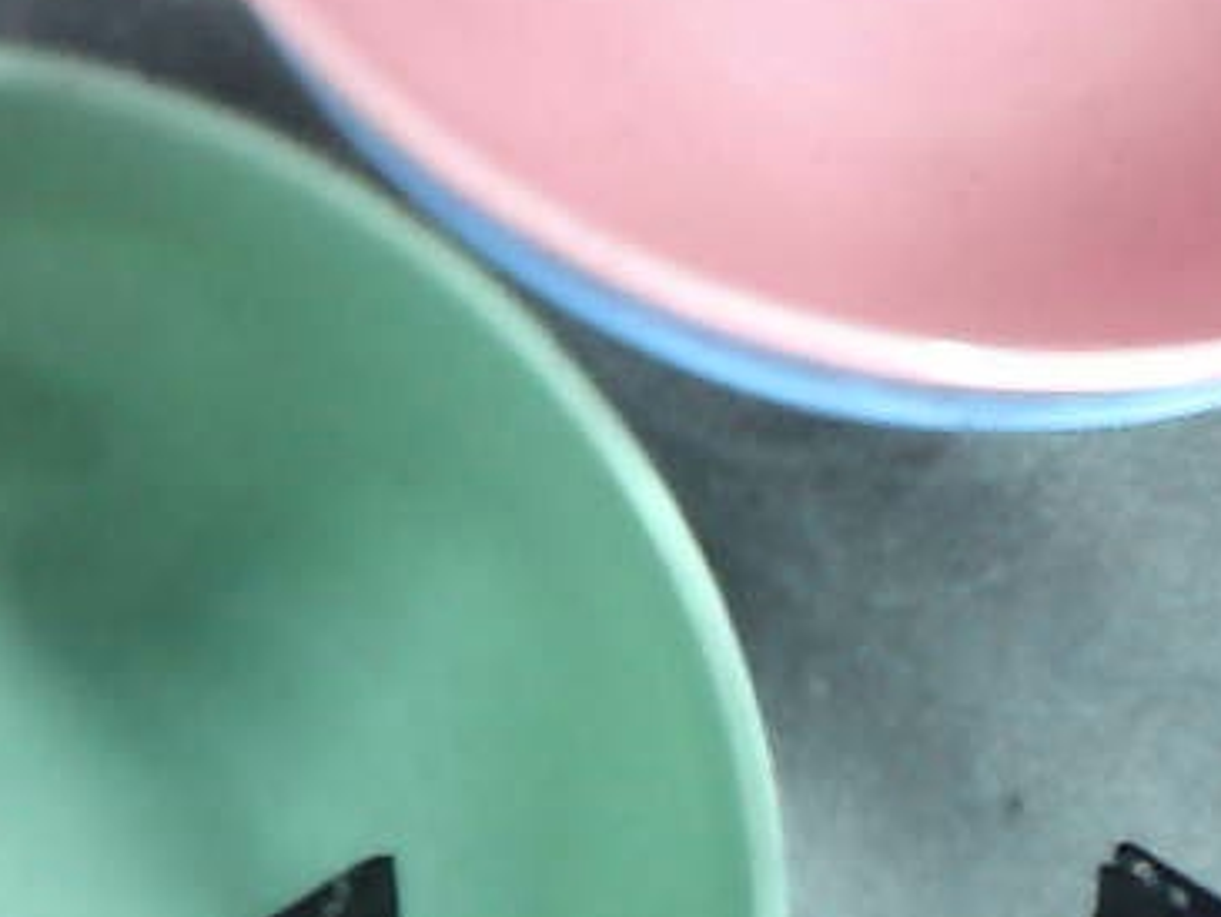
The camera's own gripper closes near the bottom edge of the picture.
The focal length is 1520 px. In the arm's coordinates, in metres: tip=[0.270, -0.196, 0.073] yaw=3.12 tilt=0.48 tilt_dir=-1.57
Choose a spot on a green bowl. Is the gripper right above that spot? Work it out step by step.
Green bowl: pixel (162, 550)
Going straight down, the gripper lands at: (754, 900)
Error right in the picture ≈ -0.073 m
Error up in the picture ≈ 0.039 m
Picture right, in the arm's axes = (cos(yaw), sin(yaw)) = (cos(3.12), sin(3.12)) = (-1.000, 0.022)
Picture up, in the arm's axes = (-sin(yaw), cos(yaw)) = (-0.022, -1.000)
Move = error right · picture right + error up · picture up = -0.073 · (-1.000, 0.022) + 0.039 · (-0.022, -1.000) = (0.072, -0.041) m
New position = tip + move = (0.270, -0.196) + (0.072, -0.041) = (0.342, -0.237) m
Length of the move = √(0.072² + (-0.041)²) = 0.083 m
Lined up (within 0.02 m)? 0.083 ≥ 0.02, so no
